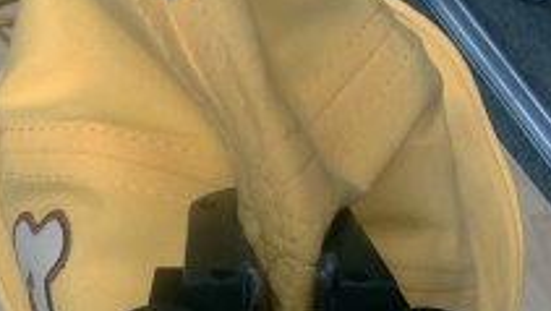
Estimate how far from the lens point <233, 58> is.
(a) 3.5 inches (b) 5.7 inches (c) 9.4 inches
(a)
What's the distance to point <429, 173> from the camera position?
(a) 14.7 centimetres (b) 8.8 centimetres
(a)
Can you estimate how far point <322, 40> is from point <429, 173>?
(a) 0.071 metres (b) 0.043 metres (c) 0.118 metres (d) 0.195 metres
(b)
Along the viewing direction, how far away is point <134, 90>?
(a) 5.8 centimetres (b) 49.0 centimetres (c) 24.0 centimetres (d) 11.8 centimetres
(d)
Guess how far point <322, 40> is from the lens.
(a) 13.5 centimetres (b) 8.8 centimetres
(a)
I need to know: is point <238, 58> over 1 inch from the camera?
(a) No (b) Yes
(b)
